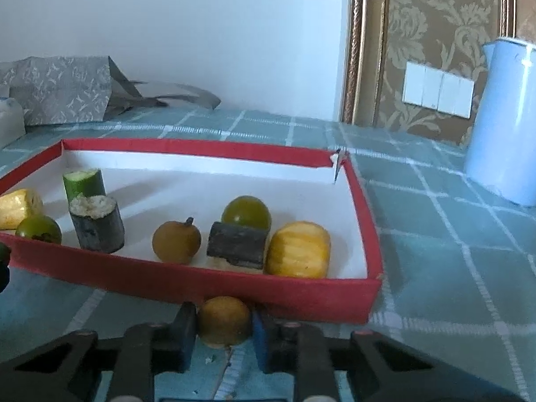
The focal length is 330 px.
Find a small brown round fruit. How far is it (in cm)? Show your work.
Location: (224, 319)
Edge pixels: (224, 296), (225, 348)
Size in the image = sqrt((225 - 224)**2 + (348 - 296)**2) = 52 px
Actual size ~ 2.3 cm
Distance = focal length * actual size / size in the image = 330 * 2.3 / 52 = 14.6 cm
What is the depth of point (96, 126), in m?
0.507
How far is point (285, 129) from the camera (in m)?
0.502
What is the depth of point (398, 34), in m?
0.518
